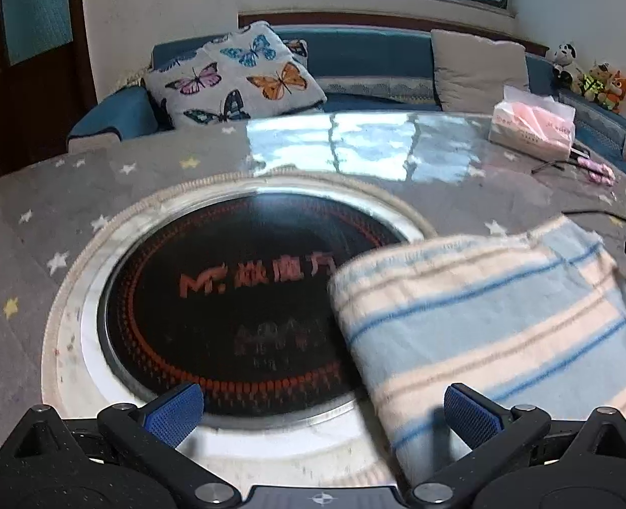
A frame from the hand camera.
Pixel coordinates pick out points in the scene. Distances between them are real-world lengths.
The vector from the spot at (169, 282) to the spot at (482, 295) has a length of 21cm.
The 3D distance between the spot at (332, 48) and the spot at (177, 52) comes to 73cm.
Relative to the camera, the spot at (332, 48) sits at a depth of 163cm.
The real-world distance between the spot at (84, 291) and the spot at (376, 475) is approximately 24cm.
